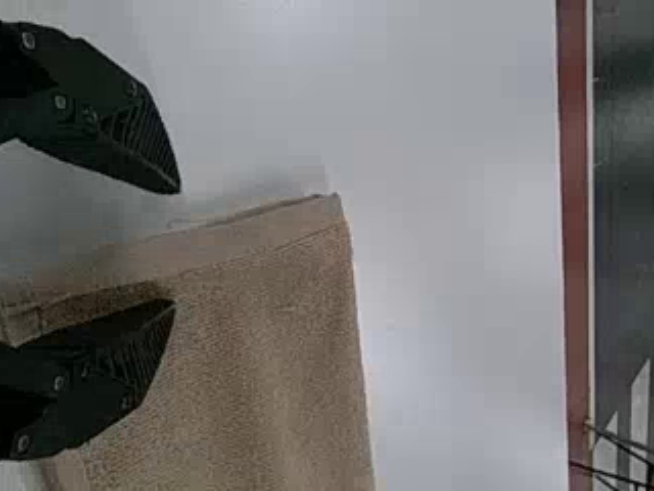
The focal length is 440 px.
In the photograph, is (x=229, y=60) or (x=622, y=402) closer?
(x=229, y=60)

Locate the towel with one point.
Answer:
[252,346]

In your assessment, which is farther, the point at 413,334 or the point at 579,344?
the point at 579,344

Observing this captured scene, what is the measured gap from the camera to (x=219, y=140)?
20.5cm

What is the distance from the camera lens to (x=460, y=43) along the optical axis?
0.319m

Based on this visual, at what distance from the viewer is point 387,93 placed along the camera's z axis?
27.4 centimetres

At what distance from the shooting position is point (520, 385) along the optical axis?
0.442 metres

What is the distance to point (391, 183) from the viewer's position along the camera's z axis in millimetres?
285

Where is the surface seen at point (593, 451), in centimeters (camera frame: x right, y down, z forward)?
(195.8, 151.0, 321.8)

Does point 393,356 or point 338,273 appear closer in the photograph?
point 338,273

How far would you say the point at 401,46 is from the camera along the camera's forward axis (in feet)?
0.913

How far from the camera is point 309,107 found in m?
0.237

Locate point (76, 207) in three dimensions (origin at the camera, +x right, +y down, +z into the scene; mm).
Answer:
(-98, -15, 173)

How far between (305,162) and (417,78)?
0.366 ft

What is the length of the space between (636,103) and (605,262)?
1.223 m

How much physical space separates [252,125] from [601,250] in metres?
3.304

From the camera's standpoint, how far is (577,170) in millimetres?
2567

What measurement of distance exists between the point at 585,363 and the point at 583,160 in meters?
1.328
